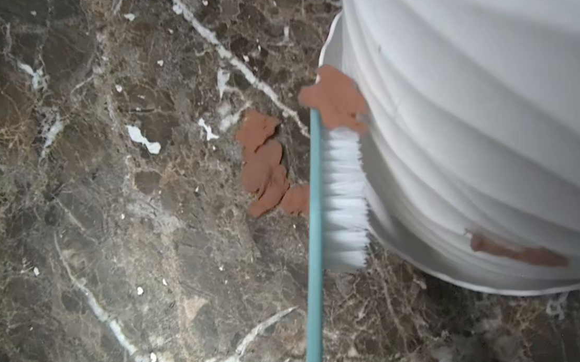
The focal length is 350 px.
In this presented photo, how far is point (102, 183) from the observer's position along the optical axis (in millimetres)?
247

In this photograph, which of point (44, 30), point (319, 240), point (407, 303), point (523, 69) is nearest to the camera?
point (523, 69)

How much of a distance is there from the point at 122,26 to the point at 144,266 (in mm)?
168

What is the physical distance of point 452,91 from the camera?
0.079 meters

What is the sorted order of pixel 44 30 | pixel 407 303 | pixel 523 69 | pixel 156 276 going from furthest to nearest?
pixel 44 30 > pixel 156 276 > pixel 407 303 > pixel 523 69

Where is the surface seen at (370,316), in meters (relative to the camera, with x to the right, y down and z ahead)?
(0.048, 0.076, 0.198)

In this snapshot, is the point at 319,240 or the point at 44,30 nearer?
the point at 319,240

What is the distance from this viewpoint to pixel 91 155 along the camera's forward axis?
0.255 m

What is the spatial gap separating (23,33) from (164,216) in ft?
0.589

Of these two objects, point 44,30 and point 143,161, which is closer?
point 143,161

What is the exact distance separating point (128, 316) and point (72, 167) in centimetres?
10.6

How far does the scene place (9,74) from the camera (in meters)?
0.284

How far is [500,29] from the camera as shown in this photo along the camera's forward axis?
6.1 cm

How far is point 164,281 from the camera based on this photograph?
0.221 meters

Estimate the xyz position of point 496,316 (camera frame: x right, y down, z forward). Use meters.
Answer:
(0.120, 0.074, 0.189)

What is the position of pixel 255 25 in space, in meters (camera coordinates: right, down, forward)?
(-0.023, -0.100, 0.270)

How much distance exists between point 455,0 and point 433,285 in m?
0.169

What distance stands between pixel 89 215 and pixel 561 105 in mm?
257

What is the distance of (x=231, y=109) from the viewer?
0.252 metres

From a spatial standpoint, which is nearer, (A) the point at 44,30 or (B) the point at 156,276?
(B) the point at 156,276

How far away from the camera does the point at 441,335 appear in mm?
190

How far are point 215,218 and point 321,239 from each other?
0.137 meters

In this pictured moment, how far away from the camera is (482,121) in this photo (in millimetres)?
76
